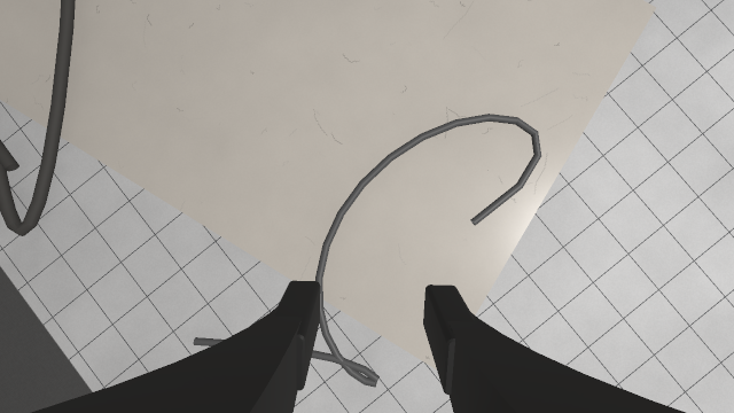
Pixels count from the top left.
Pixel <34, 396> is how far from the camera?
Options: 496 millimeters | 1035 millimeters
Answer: 1035 millimeters
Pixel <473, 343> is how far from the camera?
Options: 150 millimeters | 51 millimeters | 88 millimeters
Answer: 88 millimeters
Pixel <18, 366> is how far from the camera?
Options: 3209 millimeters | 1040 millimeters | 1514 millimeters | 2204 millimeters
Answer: 1040 millimeters
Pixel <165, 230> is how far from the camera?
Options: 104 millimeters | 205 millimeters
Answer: 205 millimeters
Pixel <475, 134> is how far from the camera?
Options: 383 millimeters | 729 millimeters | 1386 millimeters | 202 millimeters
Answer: 202 millimeters
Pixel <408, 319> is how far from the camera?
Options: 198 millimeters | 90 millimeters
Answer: 198 millimeters
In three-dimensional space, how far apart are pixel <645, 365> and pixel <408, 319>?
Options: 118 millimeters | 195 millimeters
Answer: 118 millimeters
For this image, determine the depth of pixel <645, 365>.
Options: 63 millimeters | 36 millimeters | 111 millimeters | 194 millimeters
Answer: 194 millimeters
